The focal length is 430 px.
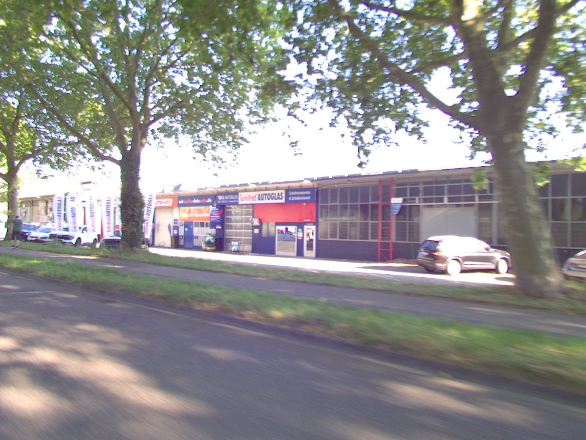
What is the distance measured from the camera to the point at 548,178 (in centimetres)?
2118

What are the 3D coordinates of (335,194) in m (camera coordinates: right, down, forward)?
(2.93, -1.72, 29.55)

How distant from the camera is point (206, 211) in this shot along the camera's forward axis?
37.3m

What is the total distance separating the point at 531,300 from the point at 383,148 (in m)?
9.09

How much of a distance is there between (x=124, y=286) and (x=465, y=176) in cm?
1884

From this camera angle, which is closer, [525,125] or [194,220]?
[525,125]

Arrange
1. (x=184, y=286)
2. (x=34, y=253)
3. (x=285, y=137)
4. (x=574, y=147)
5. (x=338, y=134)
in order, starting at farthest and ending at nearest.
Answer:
(x=34, y=253) → (x=338, y=134) → (x=574, y=147) → (x=285, y=137) → (x=184, y=286)

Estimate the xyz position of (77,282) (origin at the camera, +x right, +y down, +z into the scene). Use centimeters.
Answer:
(-599, 170, 1171)

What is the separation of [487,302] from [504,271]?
1353cm

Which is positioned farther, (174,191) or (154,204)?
(174,191)

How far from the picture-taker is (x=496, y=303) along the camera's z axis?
826 centimetres

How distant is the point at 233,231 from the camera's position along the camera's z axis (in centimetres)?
3814

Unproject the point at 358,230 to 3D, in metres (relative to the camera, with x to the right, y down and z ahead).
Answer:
(4.23, 0.67, 27.77)

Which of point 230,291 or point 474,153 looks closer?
point 230,291

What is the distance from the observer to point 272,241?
3330cm

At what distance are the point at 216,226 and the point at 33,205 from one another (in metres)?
38.1

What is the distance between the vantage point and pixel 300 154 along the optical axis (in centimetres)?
1287

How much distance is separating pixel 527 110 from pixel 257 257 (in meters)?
26.6

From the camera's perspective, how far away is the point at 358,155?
16814 mm

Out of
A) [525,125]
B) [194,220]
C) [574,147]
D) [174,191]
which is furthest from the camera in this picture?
[174,191]

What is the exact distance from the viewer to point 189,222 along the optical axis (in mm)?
39118

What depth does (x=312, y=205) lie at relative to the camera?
29891 millimetres

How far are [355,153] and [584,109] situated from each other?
7.49 meters
